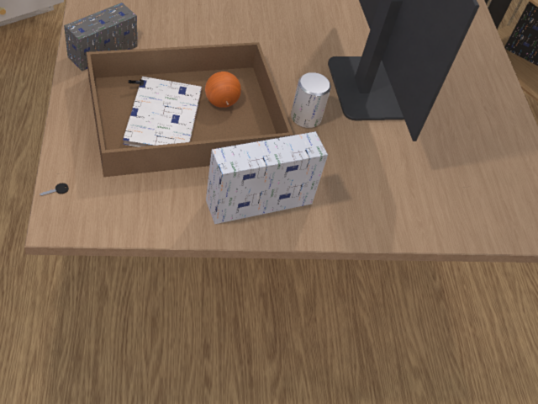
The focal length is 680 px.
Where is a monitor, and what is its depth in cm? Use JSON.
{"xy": [407, 57], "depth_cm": 143.8}
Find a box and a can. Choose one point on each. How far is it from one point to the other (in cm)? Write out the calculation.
Box: pixel (101, 34), depth: about 153.7 cm
Can: pixel (310, 99), depth: about 149.4 cm
Gap across the image: about 49.7 cm
Depth gap = 153.7 - 149.4 = 4.3 cm
Straight-line distance = sqrt(gap across the image^2 + depth gap^2) = sqrt(49.7^2 + 4.3^2) = 49.9 cm
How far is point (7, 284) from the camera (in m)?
2.073
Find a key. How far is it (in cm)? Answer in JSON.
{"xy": [57, 189], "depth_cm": 135.8}
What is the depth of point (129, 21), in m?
1.575
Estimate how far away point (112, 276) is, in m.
2.141
